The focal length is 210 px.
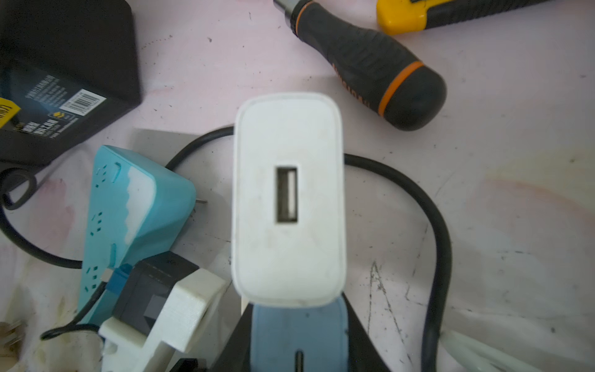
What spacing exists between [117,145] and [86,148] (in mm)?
64

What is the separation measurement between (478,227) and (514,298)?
0.036m

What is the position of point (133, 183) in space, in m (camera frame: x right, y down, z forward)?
(-0.123, 0.001, 0.159)

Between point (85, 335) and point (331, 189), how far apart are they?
1.094 feet

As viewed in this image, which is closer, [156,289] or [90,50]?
[156,289]

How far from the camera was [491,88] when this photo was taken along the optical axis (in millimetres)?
123

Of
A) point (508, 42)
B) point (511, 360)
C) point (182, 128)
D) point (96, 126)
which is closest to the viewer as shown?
point (511, 360)

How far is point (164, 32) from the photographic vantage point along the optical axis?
243 millimetres

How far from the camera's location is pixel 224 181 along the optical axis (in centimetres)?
18.5

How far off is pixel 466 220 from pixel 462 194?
0.046ft

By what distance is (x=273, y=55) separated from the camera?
0.182 metres

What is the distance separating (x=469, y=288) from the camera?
0.115 metres

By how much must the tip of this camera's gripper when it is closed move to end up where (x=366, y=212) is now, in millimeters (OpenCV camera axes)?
(47, -32, 44)

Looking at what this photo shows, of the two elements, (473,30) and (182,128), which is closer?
(473,30)

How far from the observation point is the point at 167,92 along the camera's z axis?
8.96 inches

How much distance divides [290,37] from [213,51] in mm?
84

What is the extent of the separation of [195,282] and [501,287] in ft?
0.543

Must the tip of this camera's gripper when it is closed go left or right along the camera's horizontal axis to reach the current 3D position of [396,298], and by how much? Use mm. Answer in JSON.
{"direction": "right", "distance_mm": 62}

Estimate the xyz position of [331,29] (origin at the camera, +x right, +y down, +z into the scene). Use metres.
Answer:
(0.024, -0.094, 0.138)

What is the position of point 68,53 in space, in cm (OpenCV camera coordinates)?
(-19.6, -10.4, 17.9)

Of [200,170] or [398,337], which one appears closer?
[398,337]

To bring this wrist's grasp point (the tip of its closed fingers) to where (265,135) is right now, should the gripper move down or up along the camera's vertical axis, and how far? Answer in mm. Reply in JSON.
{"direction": "up", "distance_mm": 62}

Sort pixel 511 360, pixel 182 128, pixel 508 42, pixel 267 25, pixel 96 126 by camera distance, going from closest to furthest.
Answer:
pixel 511 360
pixel 508 42
pixel 267 25
pixel 182 128
pixel 96 126

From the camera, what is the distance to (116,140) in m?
0.251

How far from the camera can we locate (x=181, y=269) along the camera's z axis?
0.398 ft

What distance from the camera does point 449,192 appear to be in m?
0.124

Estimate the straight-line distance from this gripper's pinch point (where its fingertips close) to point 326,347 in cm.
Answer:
3.5
